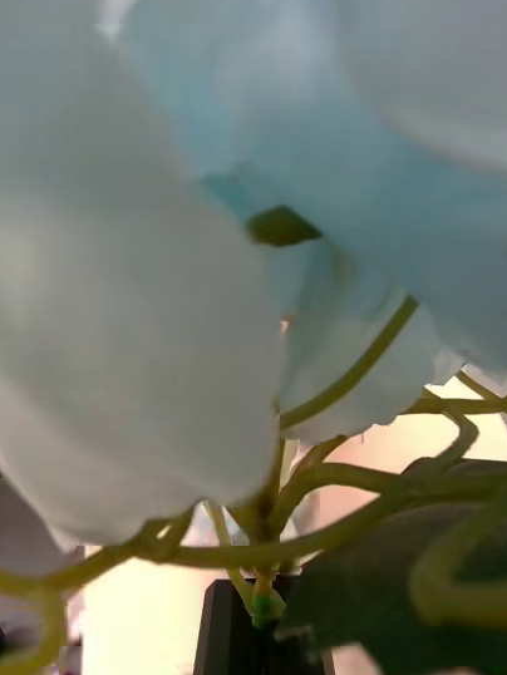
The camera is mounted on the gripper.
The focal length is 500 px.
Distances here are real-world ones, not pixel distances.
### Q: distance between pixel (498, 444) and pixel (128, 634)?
Best guess: 40.7 cm.

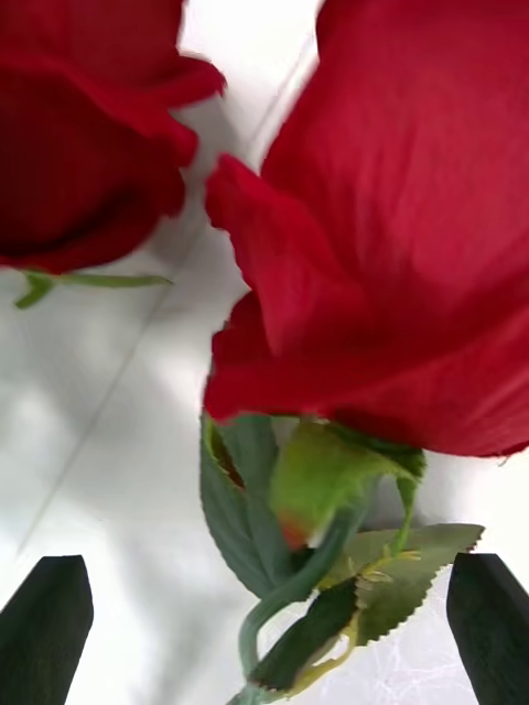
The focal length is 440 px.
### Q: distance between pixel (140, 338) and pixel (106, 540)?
Best guess: 6.7 cm.

